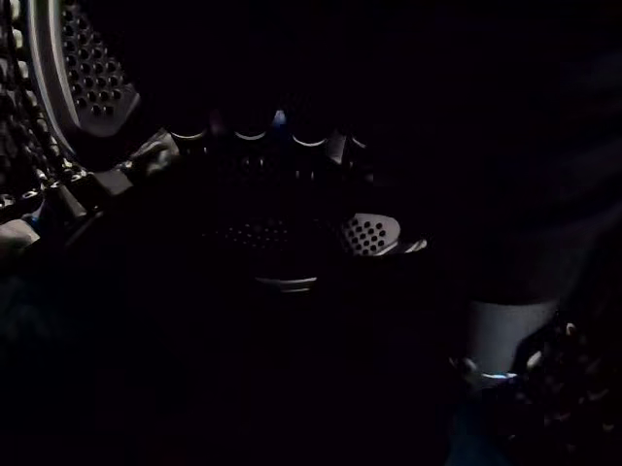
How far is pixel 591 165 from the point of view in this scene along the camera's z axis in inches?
2.76

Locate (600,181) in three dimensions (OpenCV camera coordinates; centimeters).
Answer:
(6.3, -1.4, 6.5)

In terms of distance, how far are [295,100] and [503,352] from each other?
88 millimetres

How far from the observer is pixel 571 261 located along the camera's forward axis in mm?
68

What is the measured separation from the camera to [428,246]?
0.084 m

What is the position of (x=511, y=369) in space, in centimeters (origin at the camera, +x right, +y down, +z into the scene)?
(5.2, 3.4, 7.9)

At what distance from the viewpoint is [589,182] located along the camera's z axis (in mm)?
67

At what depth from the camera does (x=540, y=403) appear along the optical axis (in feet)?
0.237

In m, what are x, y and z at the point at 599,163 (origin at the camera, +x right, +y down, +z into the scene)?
(0.068, -0.019, 0.070)

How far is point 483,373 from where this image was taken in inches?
3.26

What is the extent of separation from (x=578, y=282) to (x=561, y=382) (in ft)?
0.079

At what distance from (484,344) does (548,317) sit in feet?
0.055

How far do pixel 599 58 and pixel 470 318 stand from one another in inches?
2.67

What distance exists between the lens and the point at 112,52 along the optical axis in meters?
0.076

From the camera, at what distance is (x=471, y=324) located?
8.1 centimetres

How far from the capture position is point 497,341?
0.078m
